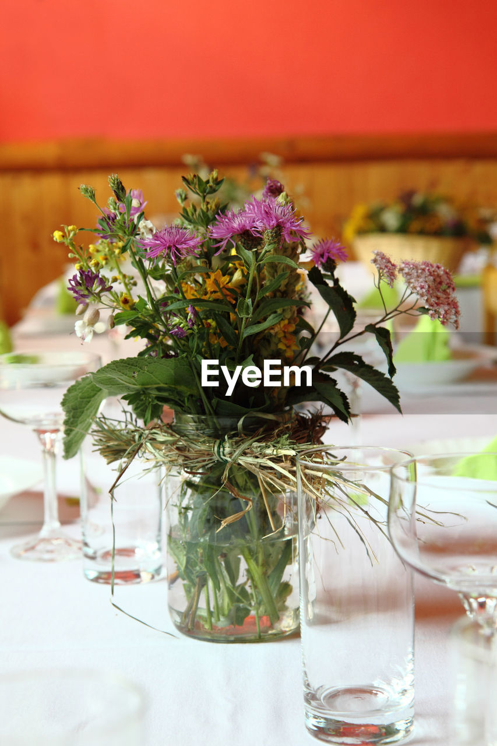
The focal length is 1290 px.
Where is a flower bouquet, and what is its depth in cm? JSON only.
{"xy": [222, 383], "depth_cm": 80.0}
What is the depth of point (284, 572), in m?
0.806
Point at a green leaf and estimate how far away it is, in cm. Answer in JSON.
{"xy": [120, 386], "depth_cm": 80.4}
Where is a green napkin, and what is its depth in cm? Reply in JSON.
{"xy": [424, 343], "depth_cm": 158.6}
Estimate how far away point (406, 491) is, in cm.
67.3
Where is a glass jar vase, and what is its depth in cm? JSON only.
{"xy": [231, 548], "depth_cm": 79.8}
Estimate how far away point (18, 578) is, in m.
0.926
